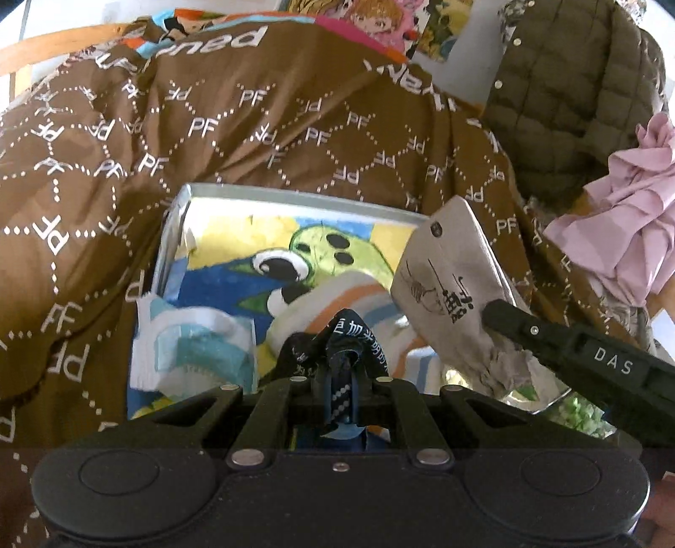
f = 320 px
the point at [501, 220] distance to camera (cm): 42.2
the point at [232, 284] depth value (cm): 24.7
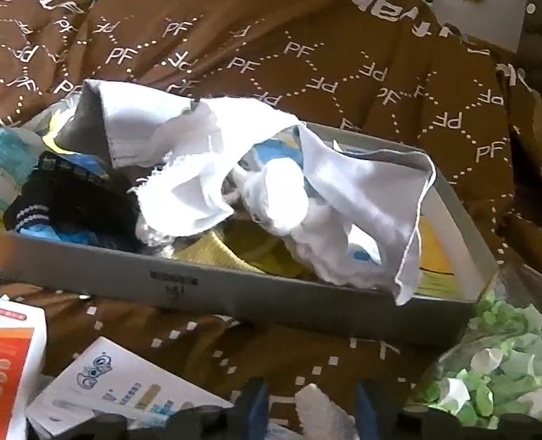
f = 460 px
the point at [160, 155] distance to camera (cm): 21.4
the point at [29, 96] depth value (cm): 45.1
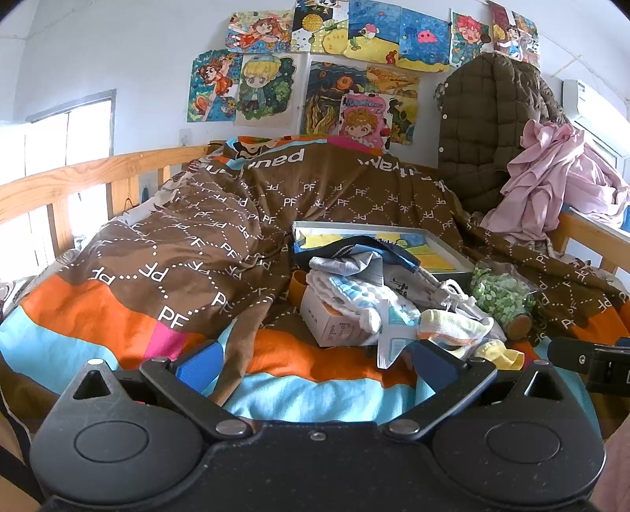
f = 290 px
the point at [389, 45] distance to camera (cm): 105.8
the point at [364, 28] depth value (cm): 102.4
